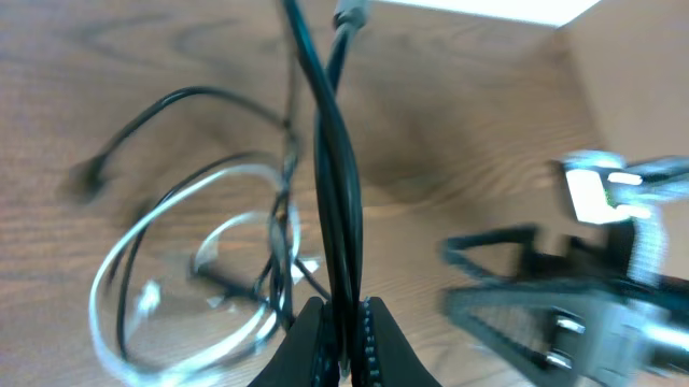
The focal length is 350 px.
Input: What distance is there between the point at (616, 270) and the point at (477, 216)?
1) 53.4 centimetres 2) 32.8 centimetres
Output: 2
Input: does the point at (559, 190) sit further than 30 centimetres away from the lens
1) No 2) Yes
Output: 2
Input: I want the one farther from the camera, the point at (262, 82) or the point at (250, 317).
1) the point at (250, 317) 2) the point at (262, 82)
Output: 2
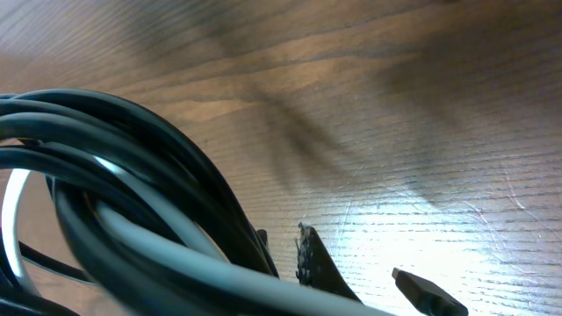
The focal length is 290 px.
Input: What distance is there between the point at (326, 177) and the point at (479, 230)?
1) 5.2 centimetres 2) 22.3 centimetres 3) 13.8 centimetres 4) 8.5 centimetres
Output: 4
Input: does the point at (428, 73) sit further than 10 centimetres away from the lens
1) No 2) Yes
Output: 2
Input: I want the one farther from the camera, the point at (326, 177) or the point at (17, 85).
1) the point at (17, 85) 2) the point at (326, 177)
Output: 1
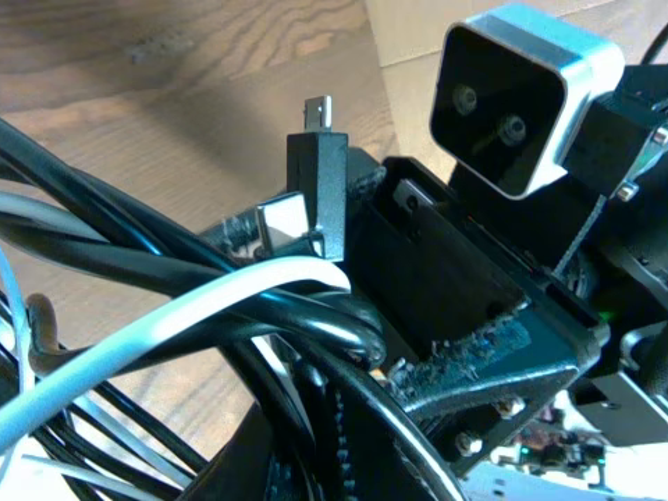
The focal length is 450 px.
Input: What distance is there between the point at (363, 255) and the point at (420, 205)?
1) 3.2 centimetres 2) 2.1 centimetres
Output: 1
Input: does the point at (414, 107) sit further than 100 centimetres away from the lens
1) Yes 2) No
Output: 2
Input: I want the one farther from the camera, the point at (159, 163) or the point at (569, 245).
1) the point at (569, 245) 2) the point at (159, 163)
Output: 2
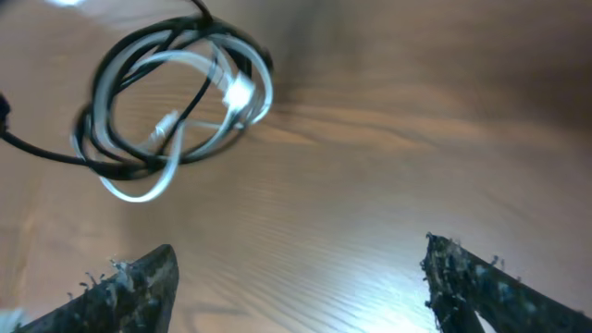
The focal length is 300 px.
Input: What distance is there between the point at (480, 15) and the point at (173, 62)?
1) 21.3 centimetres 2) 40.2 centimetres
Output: 2
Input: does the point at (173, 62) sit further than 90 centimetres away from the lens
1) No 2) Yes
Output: 1
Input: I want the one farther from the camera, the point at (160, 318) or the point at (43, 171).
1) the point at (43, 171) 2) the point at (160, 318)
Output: 1
